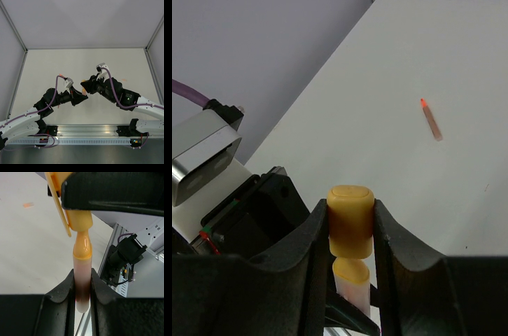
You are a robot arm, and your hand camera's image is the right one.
[request] From this vantage point, how far off is the point at (460, 105)?
[reply] ~19.4 inches
[request] Which one is more in the foreground, the red pen at (432, 120) or the point at (319, 133)?
[reply] The red pen at (432, 120)
[request] Is the point at (494, 39) farther from the camera than the point at (305, 63)? Answer yes or no.
[reply] No
[request] Can you measure the red pen at (432, 120) to the point at (494, 39)?
[reply] ~8.5 inches
[request] please estimate depth for the point at (434, 278)
[reply] ~1.7 inches
[request] From the camera, how far is the point at (247, 81)?
[reply] ~27.1 inches
[request] Work out how far the point at (494, 69) is from the camera's viewpoint.
[reply] ~19.4 inches
